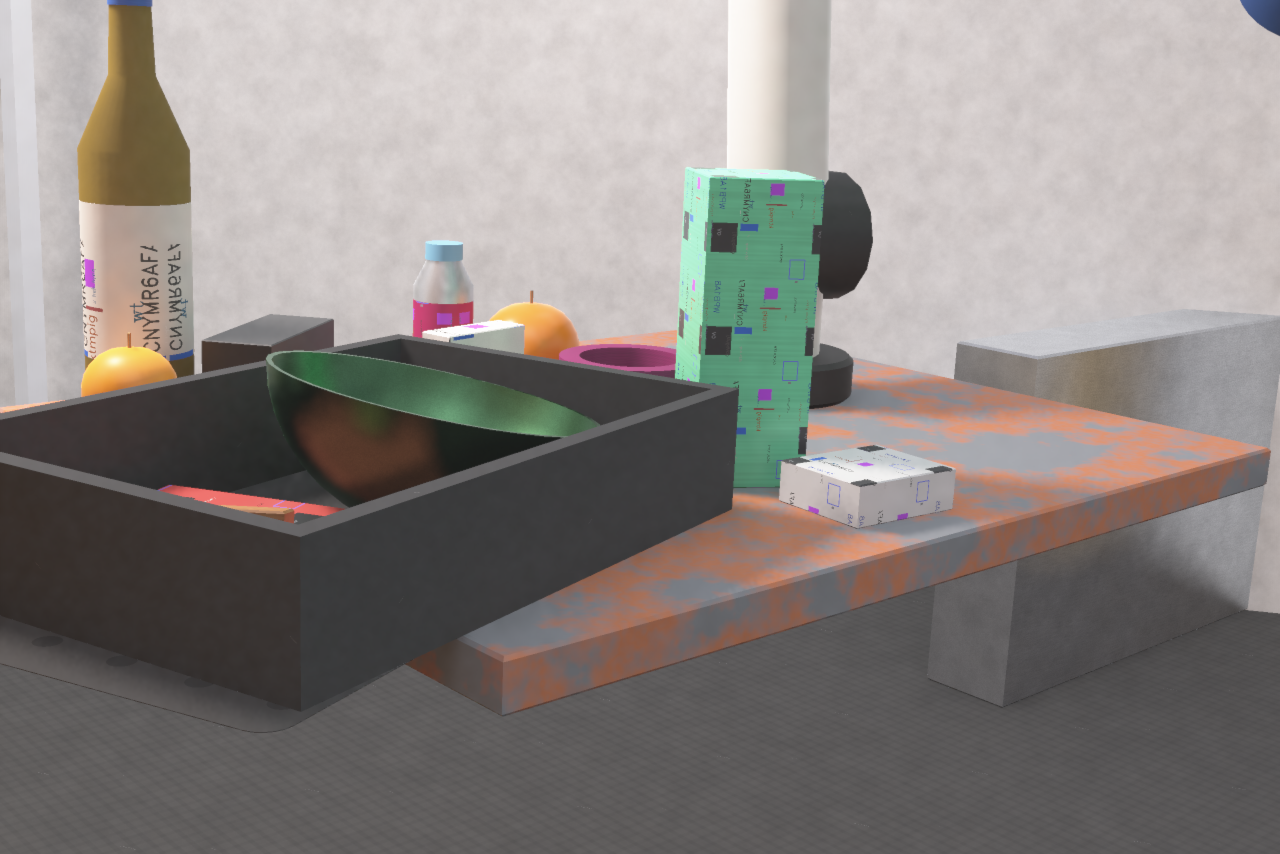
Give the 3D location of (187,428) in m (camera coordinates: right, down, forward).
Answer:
(-0.259, 0.001, 0.919)

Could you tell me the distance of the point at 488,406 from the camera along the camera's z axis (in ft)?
3.225

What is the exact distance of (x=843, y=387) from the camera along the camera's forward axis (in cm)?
128.3

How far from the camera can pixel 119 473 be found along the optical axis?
2.888 feet

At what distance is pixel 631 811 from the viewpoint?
228.6 cm

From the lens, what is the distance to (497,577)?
76.8 centimetres

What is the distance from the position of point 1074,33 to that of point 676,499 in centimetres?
245.4

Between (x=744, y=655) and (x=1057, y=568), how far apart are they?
572mm

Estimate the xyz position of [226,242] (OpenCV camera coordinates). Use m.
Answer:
(-0.905, -0.404, 3.518)

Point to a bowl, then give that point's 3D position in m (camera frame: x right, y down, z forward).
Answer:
(395, 440), at (-0.123, 0.007, 0.809)

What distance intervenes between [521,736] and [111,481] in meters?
1.868

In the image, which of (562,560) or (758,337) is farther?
(758,337)

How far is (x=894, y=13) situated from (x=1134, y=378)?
88.5cm

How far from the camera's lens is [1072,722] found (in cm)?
266.5

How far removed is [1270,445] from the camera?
318.4 cm

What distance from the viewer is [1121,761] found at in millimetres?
2523

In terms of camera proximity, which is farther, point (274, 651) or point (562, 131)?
point (562, 131)

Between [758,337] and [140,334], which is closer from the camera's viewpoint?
[758,337]

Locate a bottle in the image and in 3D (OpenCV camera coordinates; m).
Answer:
(135, 205), at (-0.347, -0.152, 1.107)
